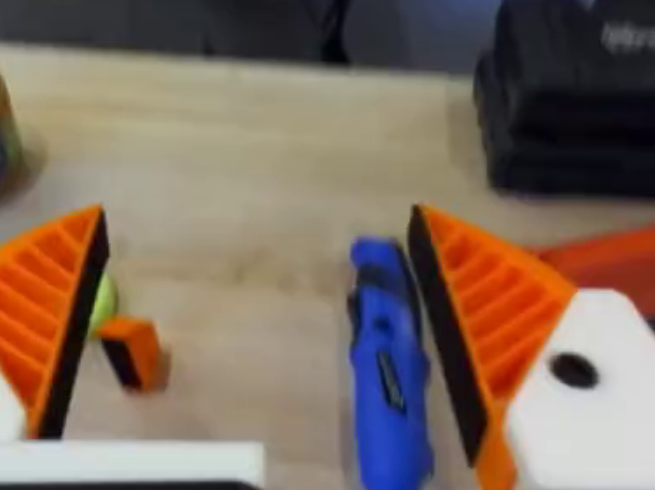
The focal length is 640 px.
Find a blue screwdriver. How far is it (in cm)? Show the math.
Position in the image: (386, 350)
Endpoints: (355, 381), (428, 377)
Apparent span = √((428 − 355)² + (381 − 377)²) = 73 px
Real span ≈ 5.1 cm
Distance from the camera = focal length × real span ÷ apparent span = 640 × 5.1 ÷ 73 = 44.7 cm
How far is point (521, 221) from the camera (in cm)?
56.5
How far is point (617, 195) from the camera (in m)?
0.566
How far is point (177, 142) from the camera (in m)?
0.652
